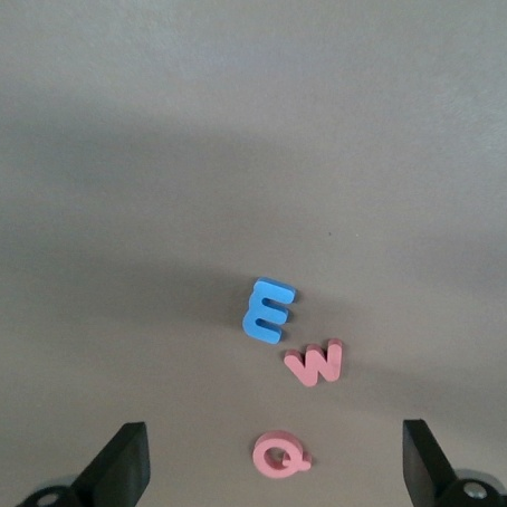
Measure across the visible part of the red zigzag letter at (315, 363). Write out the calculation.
Real size ≈ 3.2 cm
Edges: (290, 370), (340, 358)
Size in the image = √((340 − 290)² + (370 − 358)²) = 51 px
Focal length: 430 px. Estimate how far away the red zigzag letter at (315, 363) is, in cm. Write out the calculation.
Depth = focal length × real size ÷ size in the image = 430 × 3.2 ÷ 51 = 27.0 cm
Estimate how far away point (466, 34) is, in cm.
21.1
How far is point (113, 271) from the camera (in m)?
0.263
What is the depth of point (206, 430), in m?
0.292
